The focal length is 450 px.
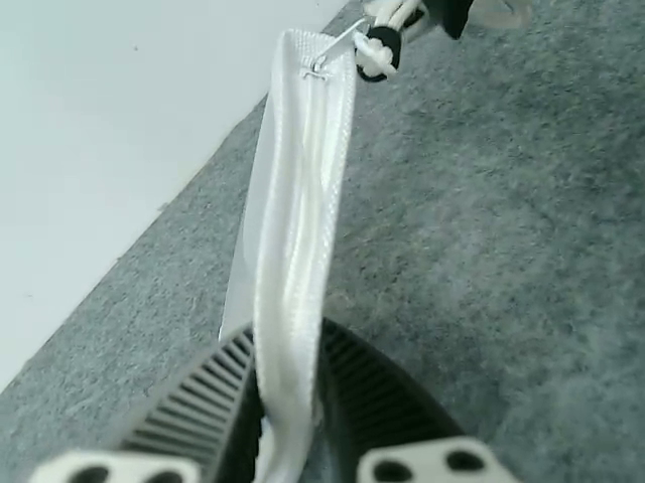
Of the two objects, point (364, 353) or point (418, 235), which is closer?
point (364, 353)

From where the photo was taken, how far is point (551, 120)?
0.849ft

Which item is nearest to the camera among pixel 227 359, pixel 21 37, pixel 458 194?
pixel 227 359

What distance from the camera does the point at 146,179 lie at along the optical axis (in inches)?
17.68

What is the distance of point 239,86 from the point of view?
487mm

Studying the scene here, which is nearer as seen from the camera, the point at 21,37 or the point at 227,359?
the point at 227,359

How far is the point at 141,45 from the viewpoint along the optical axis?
0.414 metres

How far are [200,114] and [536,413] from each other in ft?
1.331

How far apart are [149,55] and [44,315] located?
0.256 m

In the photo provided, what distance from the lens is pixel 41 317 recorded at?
41.4cm

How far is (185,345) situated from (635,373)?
262 millimetres

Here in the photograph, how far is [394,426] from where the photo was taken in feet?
0.270

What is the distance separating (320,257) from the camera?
4.52 inches

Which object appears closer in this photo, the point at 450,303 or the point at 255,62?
the point at 450,303

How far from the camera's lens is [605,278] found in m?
0.204

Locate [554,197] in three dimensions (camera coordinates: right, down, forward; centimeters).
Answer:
(11.9, -2.4, 23.5)

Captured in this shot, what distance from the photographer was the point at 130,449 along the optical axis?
79 mm

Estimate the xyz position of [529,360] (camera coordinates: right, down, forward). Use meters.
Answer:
(0.091, 0.052, 0.202)

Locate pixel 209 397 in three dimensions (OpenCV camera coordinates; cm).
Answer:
(-2.3, 3.0, 9.0)

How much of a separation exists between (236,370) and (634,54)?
0.282 metres

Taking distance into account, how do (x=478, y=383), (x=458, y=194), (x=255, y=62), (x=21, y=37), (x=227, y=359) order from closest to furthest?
(x=227, y=359) → (x=478, y=383) → (x=458, y=194) → (x=21, y=37) → (x=255, y=62)

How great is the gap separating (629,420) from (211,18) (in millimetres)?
460

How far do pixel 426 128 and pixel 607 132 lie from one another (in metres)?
0.103
